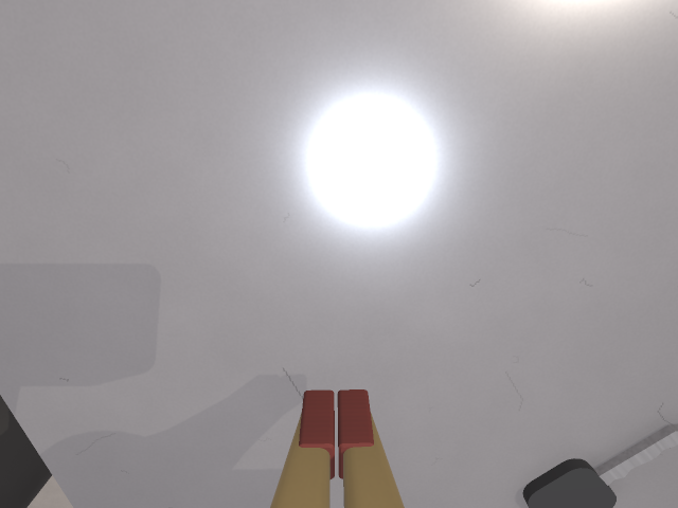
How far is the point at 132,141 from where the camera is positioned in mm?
96

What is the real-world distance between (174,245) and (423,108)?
73 millimetres

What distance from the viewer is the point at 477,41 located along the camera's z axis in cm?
9.0

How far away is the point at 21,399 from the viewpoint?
121mm

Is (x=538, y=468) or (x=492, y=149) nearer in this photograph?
(x=492, y=149)

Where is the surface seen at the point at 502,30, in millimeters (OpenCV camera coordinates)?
(37, -51, 89)

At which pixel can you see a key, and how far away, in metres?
(592, 483), 0.130 metres

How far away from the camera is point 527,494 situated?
134 millimetres

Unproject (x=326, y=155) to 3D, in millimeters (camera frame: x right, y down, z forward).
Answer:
(-3, -25, 98)

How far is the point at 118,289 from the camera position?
10.9cm

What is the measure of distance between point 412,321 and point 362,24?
3.03 inches

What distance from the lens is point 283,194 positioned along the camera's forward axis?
3.98 inches

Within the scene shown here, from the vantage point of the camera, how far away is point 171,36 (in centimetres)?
8.9

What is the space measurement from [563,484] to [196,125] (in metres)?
0.156

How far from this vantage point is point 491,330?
0.115m

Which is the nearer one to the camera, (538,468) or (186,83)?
(186,83)

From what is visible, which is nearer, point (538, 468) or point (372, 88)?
point (372, 88)
